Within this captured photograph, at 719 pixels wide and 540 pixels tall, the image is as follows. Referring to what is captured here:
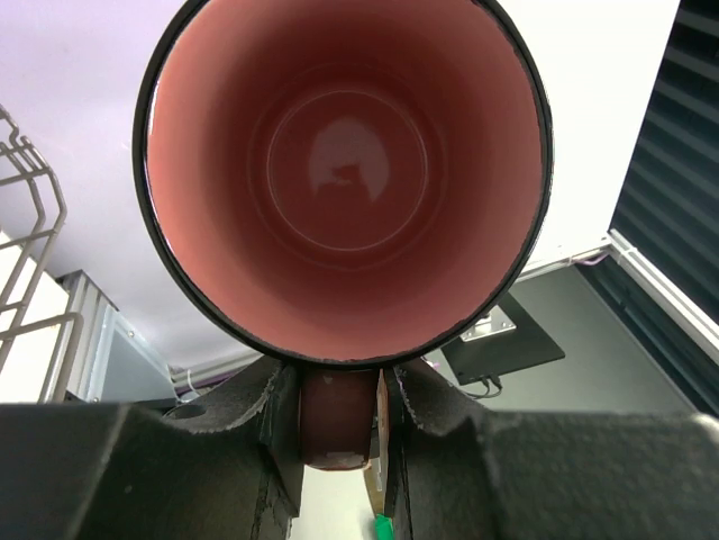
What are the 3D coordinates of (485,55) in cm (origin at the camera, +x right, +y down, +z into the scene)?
(2.5, -4.5, 8.9)

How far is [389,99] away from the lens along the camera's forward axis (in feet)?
0.416

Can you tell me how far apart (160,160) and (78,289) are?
0.675 m

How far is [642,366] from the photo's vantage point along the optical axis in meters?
3.340

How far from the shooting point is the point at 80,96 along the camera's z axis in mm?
494

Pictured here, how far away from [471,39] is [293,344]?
7.5 centimetres

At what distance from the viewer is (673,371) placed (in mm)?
3016

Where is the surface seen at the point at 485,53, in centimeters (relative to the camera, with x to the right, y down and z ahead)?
(2.4, -4.5, 8.9)

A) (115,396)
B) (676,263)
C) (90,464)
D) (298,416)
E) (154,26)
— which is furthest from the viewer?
(676,263)

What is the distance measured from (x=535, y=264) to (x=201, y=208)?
903mm

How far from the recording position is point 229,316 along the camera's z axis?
9.4 cm

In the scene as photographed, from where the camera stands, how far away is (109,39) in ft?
1.529

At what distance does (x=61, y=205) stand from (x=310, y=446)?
1.379ft

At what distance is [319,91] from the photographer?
0.416ft

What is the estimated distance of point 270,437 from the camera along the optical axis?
7.7 centimetres

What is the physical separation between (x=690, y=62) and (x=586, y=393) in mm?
2352

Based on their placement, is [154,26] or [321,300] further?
[154,26]

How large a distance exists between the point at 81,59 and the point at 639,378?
381.8 centimetres

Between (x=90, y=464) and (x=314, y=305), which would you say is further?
(x=314, y=305)

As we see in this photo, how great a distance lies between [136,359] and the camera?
0.756 metres

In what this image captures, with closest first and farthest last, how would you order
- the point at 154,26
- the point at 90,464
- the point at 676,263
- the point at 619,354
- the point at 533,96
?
the point at 90,464, the point at 533,96, the point at 154,26, the point at 676,263, the point at 619,354

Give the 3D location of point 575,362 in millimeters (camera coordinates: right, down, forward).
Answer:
(1683, 717, 3501)
